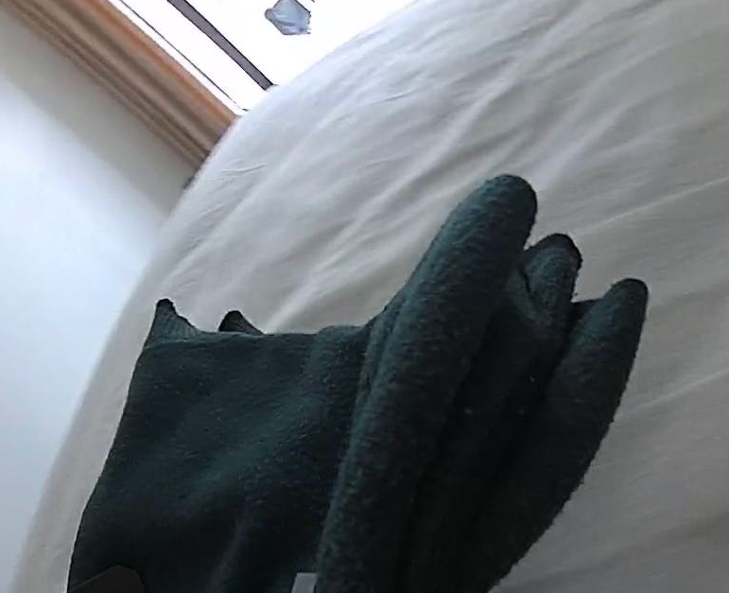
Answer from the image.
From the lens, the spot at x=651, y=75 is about 428 mm away.
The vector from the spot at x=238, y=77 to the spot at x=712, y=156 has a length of 2529 mm.
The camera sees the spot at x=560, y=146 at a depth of 435 mm.
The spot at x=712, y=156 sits 321 mm from the camera.
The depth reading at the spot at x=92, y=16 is 2028 mm.
